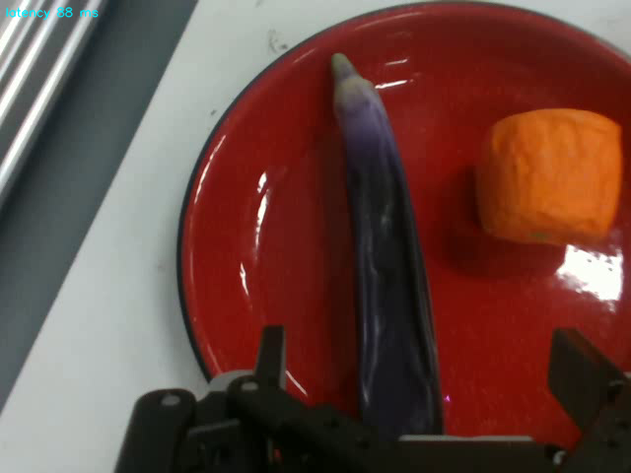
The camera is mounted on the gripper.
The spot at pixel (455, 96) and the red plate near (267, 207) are 4.6 in apart.
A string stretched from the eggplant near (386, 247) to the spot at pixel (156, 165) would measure 5.9 in.
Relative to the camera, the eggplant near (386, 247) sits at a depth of 10.2 in.
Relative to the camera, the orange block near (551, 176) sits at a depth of 9.6 in.
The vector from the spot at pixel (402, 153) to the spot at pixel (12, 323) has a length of 9.1 in.
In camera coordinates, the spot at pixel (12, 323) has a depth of 13.0 in.
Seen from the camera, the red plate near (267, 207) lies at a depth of 12.3 in.
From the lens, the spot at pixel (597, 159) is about 9.6 in away.
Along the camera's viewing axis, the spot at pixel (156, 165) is 13.2 in out.
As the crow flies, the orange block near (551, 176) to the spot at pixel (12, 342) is 11.2 in.
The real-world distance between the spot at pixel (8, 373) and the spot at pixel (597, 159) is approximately 12.0 in.
